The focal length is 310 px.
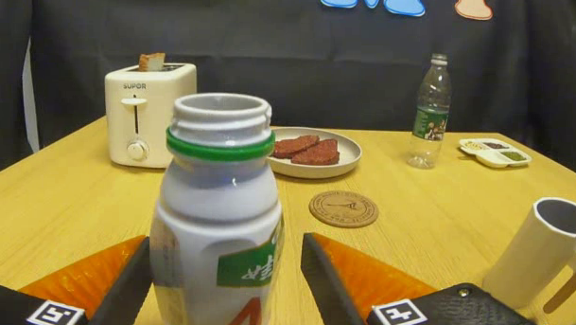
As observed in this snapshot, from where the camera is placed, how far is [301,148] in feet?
1.823

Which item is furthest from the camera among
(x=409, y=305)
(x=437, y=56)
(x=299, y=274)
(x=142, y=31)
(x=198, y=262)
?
(x=142, y=31)

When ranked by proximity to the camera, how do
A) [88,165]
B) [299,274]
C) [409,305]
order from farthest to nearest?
[88,165]
[299,274]
[409,305]

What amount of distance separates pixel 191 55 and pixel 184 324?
716mm

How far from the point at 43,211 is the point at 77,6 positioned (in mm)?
658

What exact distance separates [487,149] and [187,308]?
69.2 cm

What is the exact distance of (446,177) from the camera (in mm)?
484

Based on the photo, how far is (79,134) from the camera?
520mm

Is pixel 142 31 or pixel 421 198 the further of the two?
pixel 142 31

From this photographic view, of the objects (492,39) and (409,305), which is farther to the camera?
(492,39)

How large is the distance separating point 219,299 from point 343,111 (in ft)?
2.503

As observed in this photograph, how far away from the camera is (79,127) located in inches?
28.55

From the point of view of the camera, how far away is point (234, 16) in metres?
0.679

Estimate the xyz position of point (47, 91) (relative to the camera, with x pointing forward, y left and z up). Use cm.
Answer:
(65.8, 67.1, 20.8)

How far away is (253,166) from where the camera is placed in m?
0.105

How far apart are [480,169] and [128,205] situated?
592 millimetres

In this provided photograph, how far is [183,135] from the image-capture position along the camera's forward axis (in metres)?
0.096

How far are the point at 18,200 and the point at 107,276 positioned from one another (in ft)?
1.103

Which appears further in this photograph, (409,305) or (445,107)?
(445,107)

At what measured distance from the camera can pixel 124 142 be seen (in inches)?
15.51

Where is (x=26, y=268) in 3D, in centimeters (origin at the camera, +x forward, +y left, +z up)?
(20.1, 23.7, -13.2)

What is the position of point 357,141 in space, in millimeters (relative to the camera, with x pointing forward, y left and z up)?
(633, -146, 46)

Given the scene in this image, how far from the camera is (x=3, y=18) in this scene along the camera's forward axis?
1.455 feet
